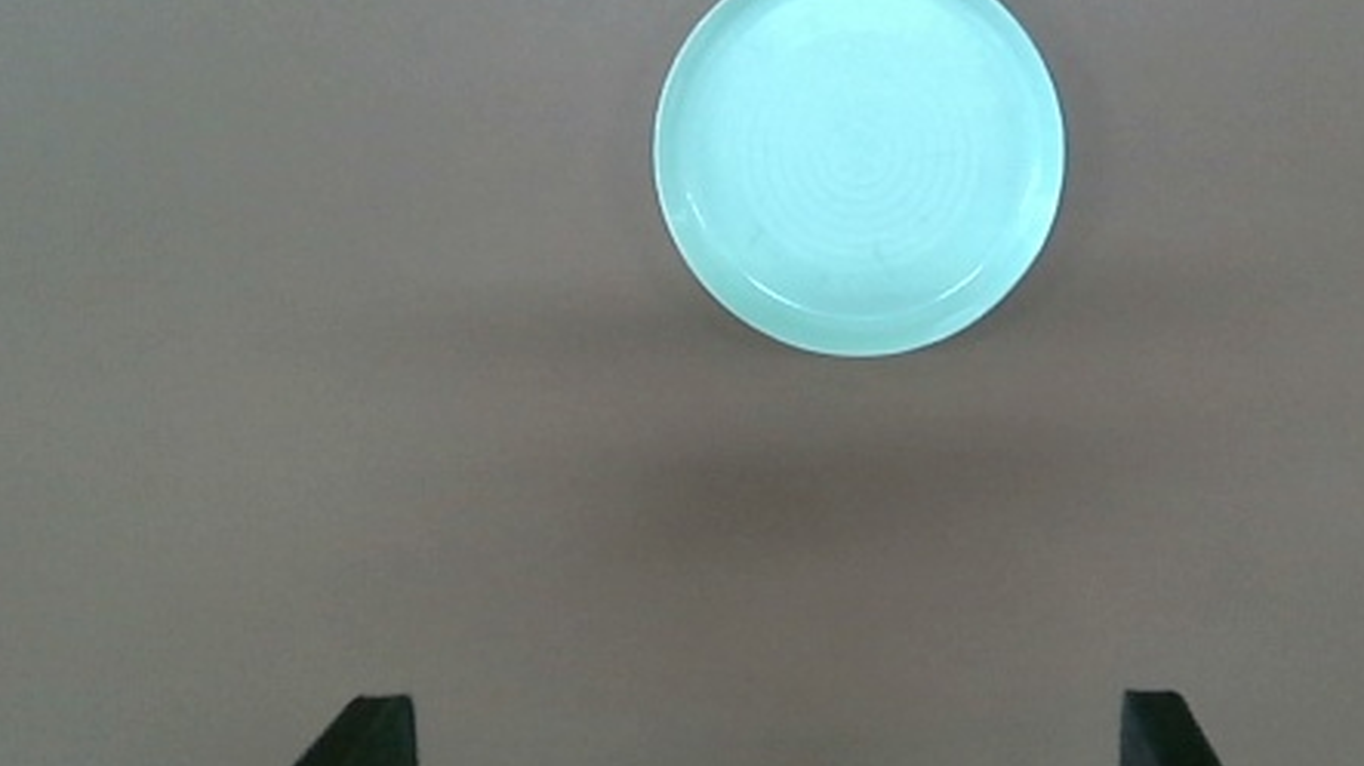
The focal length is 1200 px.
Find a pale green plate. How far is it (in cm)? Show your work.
Position in the image: (857, 115)
Endpoints: (657, 152), (1063, 152)
Size in the image = 1063 - 657 = 406 px
Physical size ≈ 18.4 cm
Depth = focal length * physical size / size in the image = 1200 * 18.4 / 406 = 54.4 cm
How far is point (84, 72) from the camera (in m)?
0.54
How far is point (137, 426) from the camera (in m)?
0.58
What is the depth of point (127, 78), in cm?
54.3
